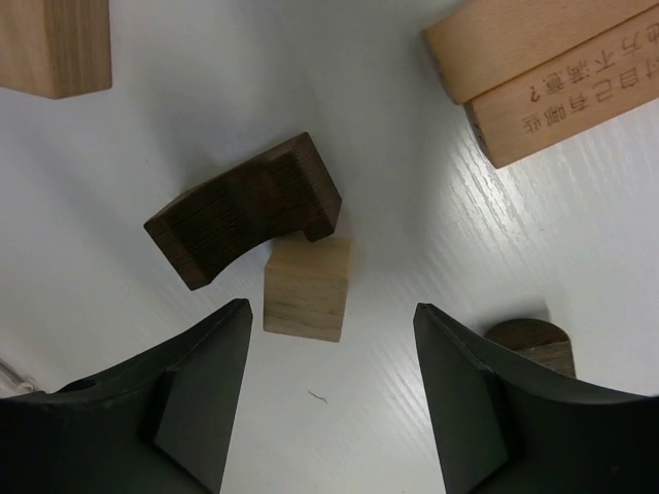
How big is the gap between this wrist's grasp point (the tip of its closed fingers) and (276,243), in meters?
0.032

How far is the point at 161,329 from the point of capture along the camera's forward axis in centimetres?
19.6

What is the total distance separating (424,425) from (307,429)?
0.063 metres

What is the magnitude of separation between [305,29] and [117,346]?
174mm

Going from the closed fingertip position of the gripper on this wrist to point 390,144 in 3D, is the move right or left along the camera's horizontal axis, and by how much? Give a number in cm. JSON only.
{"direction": "right", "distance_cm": 2.2}

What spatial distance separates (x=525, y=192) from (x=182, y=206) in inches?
4.83

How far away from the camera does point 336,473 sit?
23.6cm

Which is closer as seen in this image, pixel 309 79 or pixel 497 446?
pixel 497 446

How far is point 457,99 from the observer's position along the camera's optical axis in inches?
4.78

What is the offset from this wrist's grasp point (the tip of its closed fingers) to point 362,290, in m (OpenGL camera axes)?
(0.014, 0.005, -0.025)

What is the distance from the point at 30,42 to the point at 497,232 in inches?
6.38

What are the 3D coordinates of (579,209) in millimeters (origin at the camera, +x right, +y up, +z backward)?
(89, 16, -148)

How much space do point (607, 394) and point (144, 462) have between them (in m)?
0.078

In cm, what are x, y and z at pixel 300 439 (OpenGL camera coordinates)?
(-2.1, -10.5, -22.5)

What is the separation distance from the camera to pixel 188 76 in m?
0.139

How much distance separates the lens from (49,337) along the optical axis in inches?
8.09

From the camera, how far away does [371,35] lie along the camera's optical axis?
12.8 centimetres

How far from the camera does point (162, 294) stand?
0.186 meters

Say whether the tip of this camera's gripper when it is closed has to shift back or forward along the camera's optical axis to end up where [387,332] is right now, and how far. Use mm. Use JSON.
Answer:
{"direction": "forward", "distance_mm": 35}

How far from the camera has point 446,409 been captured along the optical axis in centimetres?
10.7

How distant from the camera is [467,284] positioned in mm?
168

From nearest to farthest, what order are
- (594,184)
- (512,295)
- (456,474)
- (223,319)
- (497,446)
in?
(497,446)
(456,474)
(223,319)
(594,184)
(512,295)

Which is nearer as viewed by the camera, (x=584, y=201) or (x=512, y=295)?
(x=584, y=201)

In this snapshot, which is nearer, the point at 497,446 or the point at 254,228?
the point at 497,446

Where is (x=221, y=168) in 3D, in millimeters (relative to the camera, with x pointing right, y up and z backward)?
(-44, 32, -154)

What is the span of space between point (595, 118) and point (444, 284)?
0.079m

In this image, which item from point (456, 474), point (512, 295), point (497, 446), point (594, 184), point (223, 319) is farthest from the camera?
point (512, 295)
